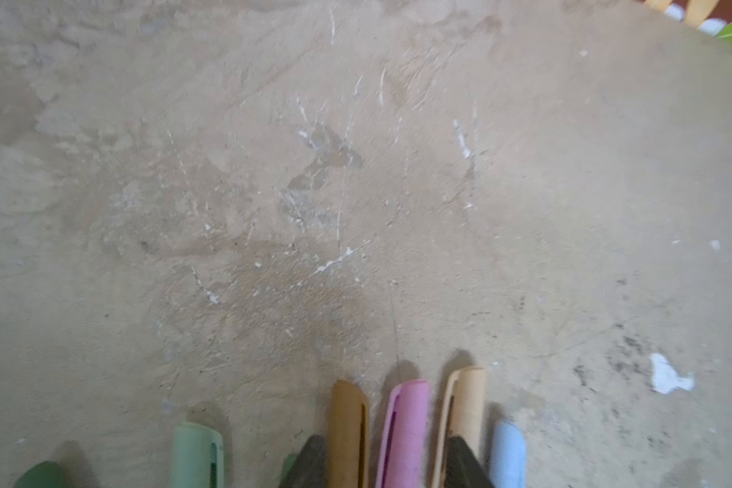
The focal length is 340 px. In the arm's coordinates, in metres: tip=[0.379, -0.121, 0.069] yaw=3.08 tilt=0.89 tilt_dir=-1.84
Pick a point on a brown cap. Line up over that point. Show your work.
Brown cap: pixel (347, 465)
Where the gripper would land: (353, 449)
Offset right in the image ≈ -0.002 m
Offset up in the image ≈ -0.005 m
Image right, in the arm's axes = (cos(yaw), sin(yaw)) = (cos(3.08), sin(3.08)) = (-0.998, 0.062)
Image up, in the arm's axes = (-sin(yaw), cos(yaw)) = (-0.062, -0.998)
Move = offset right × image right + offset up × image up = -0.002 × (-0.998, 0.062) + (-0.005) × (-0.062, -0.998) = (0.002, 0.005) m
New position = tip + move = (0.379, -0.121) + (0.002, 0.005) = (0.381, -0.116) m
Distance to move = √(0.002² + 0.005²) = 0.005 m
Lined up already (within 0.02 m)? 0.005 < 0.02, so yes
